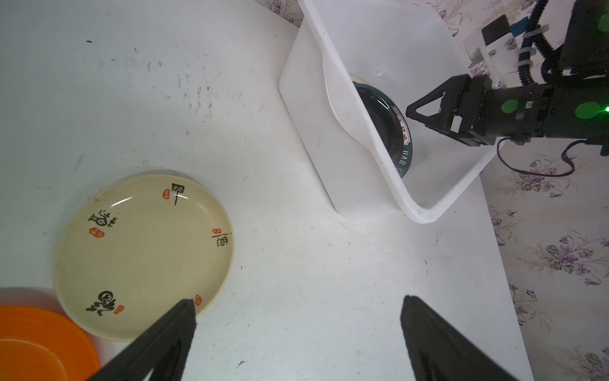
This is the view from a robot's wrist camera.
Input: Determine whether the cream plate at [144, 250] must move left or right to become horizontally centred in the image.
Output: Right.
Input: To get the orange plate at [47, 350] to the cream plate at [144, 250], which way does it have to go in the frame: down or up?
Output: Up.
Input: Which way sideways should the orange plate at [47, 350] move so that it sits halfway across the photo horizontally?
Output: Right.
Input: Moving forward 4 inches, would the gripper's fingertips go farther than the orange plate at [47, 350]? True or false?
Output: True.
